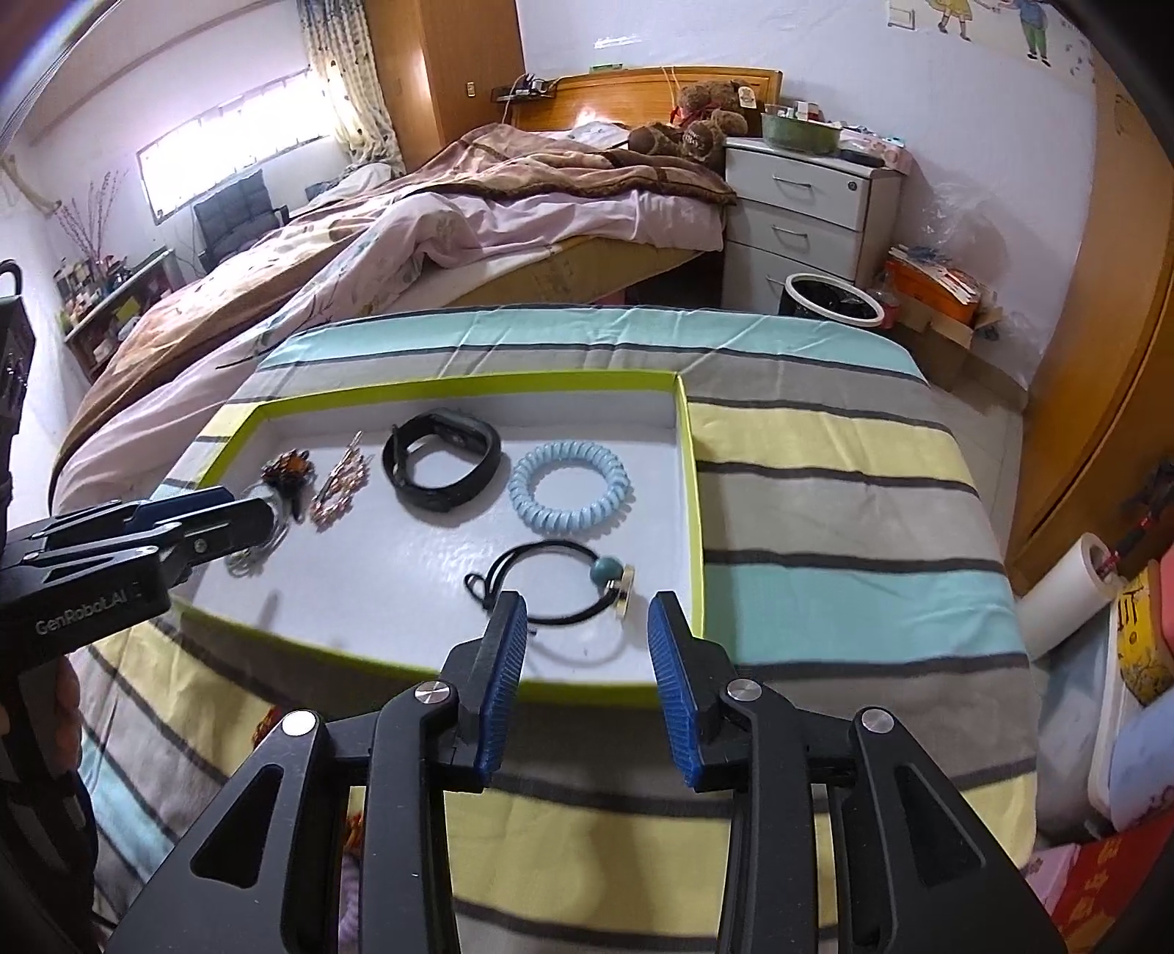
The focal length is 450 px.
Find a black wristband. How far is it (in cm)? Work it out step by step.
Pixel: (462, 432)
Edge pixels: (392, 483), (497, 432)
Span in the image = √((497 - 392)² + (483 - 432)²) = 117 px
Real span ≈ 5.8 cm
Distance = focal length × real span / span in the image = 450 × 5.8 / 117 = 22.3 cm
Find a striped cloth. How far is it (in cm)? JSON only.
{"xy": [858, 584], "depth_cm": 16.2}
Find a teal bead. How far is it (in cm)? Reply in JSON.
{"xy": [605, 568], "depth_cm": 16.7}
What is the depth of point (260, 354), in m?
0.517
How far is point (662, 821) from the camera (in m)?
0.117
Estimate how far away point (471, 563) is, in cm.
18.9
